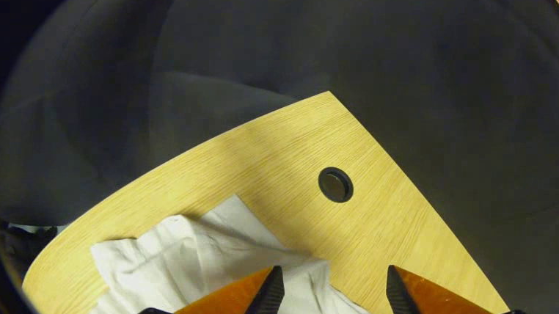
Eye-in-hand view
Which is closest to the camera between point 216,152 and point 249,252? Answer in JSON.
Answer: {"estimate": "point 249,252"}
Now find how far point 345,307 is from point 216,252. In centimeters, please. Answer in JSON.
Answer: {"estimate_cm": 17.3}
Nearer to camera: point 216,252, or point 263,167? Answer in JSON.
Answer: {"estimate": "point 216,252"}
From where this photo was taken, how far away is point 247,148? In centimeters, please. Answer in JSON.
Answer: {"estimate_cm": 31.2}
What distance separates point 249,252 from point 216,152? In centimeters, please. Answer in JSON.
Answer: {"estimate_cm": 14.1}
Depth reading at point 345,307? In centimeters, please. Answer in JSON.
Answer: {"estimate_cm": 22.5}
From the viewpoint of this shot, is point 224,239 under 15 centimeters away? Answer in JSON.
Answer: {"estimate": false}
